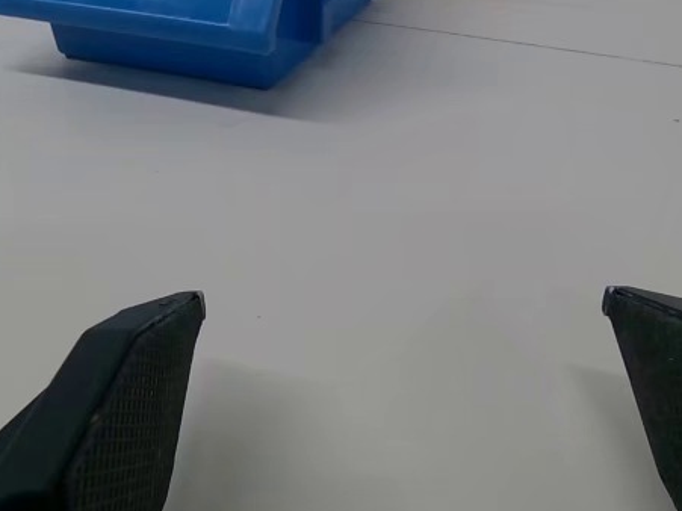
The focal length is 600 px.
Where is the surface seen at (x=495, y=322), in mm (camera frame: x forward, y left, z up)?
(130, -34, -15)

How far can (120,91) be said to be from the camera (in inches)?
8.78

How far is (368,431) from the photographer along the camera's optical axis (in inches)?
4.37

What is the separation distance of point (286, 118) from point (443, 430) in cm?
13.3

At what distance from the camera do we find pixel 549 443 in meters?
0.107

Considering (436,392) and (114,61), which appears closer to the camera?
(436,392)

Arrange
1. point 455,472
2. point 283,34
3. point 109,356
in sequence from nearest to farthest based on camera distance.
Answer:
point 109,356 → point 455,472 → point 283,34

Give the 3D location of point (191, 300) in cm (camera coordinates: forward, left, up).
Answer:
(9.5, 2.4, -0.7)

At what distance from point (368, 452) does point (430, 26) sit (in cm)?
23.6

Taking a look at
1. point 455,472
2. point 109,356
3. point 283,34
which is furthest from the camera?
point 283,34

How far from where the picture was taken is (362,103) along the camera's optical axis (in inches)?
8.67

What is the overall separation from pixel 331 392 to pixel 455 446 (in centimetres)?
2.6

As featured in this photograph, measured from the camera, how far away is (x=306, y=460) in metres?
0.106

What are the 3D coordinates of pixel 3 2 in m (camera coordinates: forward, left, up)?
(0.208, 0.117, 0.088)

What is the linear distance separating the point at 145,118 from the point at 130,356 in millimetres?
154

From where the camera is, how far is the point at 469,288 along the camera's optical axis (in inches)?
5.49

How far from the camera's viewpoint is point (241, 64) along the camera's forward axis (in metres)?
0.216

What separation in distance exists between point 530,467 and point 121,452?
7.1cm

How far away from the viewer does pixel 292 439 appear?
0.109m

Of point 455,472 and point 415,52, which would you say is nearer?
point 455,472

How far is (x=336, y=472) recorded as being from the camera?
0.342 ft

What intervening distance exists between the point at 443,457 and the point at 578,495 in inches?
0.91

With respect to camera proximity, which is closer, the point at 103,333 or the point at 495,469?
the point at 103,333
